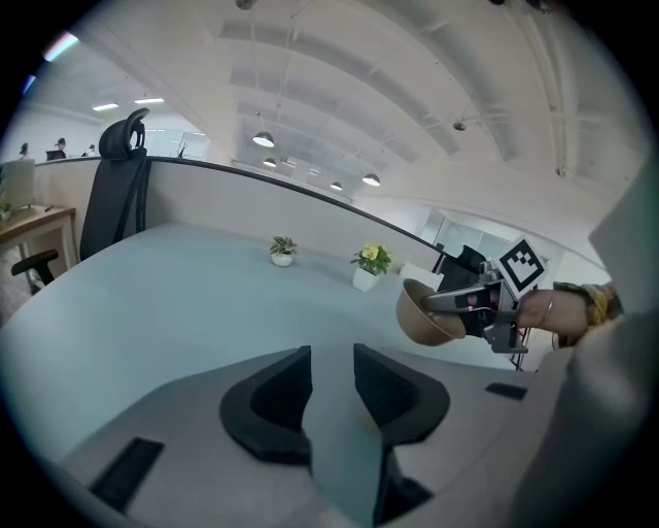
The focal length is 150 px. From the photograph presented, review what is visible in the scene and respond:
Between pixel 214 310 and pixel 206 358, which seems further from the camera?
pixel 214 310

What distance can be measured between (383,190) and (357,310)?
16.630 feet

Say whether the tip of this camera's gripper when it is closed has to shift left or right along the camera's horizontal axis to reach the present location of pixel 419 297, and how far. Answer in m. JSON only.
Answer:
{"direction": "right", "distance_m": 0.143}

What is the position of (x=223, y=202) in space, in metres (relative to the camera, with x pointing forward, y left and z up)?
(0.503, 0.416, 0.244)

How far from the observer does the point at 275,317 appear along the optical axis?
0.830ft

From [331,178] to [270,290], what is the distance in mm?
5861

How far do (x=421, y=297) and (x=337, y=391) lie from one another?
0.197 m

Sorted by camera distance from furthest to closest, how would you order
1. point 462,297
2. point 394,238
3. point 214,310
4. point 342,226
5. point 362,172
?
1. point 362,172
2. point 394,238
3. point 342,226
4. point 214,310
5. point 462,297

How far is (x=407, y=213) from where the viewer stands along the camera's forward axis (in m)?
3.880

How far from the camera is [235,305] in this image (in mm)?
238

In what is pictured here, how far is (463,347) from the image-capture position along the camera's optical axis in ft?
1.109

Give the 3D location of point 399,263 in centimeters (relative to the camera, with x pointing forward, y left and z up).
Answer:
(93.9, -42.9, 1.4)

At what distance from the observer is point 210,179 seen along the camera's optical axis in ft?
1.478

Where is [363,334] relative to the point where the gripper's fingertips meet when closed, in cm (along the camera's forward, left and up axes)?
(17.8, -5.6, -8.3)

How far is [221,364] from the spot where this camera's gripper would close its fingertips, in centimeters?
15.3

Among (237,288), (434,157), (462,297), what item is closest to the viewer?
(462,297)

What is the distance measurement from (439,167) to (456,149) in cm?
62.1

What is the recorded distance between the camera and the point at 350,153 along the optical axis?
4032 mm

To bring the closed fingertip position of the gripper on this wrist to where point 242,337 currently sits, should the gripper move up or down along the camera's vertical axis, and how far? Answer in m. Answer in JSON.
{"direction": "down", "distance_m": 0.048}

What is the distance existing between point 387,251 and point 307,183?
5614mm

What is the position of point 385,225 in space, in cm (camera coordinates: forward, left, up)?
(79.6, -29.2, 21.9)

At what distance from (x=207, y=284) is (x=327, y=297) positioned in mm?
267

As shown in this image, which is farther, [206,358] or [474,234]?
[474,234]

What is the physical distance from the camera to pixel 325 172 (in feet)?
16.662

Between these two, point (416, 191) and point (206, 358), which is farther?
point (416, 191)

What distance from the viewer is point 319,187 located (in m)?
5.300

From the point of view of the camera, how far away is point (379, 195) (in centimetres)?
465.0
